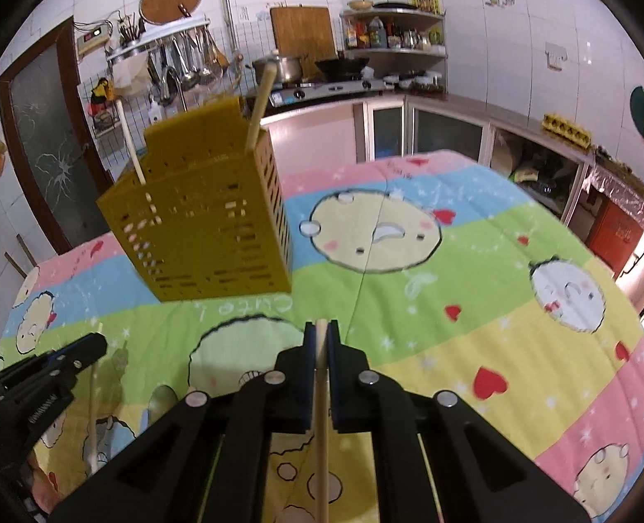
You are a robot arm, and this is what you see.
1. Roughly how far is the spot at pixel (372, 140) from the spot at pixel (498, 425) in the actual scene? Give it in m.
It's about 1.413m.
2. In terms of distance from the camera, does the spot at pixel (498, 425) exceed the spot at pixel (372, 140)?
No.
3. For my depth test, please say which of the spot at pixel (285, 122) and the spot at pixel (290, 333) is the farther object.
The spot at pixel (285, 122) is the farther one.
